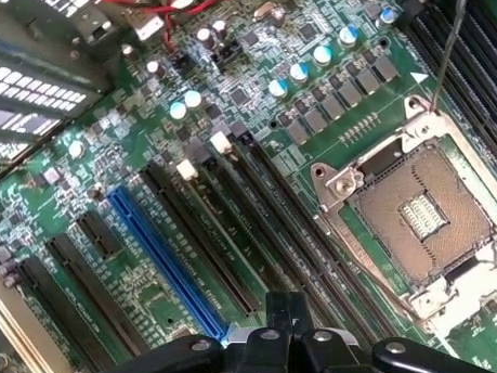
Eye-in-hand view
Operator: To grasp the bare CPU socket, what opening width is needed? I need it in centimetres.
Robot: 4.9cm.
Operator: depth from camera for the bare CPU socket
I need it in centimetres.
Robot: 20.9cm.
